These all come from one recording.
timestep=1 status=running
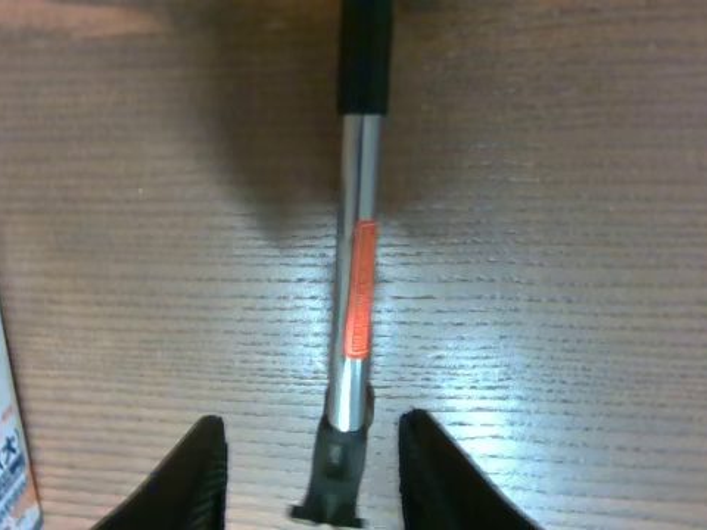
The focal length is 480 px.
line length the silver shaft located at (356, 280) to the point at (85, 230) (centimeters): 9.0
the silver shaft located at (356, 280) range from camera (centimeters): 11.9
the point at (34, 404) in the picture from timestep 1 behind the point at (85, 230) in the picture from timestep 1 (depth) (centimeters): 2.4
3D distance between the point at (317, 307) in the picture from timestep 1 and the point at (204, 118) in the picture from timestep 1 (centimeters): 6.6
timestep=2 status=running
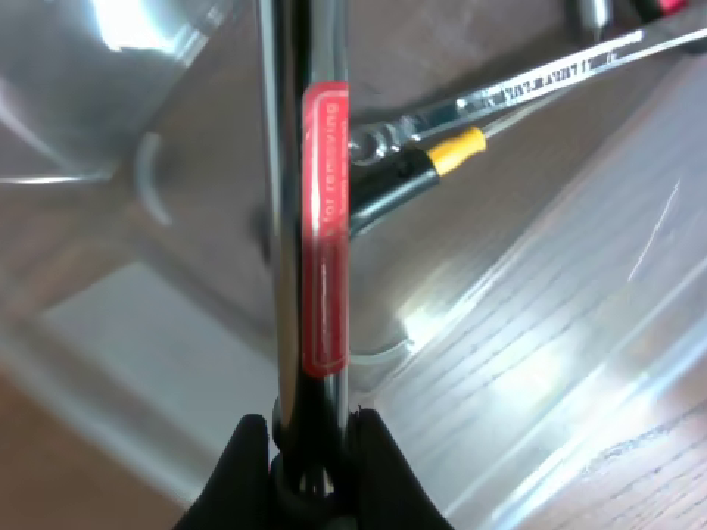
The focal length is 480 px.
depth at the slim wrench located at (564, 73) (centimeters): 18.6
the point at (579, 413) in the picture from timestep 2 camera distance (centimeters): 23.4
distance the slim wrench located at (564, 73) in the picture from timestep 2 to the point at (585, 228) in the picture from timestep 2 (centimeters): 6.8
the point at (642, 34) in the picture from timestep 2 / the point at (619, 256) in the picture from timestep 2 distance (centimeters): 9.1
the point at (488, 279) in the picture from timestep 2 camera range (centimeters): 21.9
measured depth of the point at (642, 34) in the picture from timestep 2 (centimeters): 18.6
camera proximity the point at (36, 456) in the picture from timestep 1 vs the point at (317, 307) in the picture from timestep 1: point at (317, 307) in the picture from timestep 1
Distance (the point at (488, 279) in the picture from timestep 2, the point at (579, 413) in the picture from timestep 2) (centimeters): 8.2
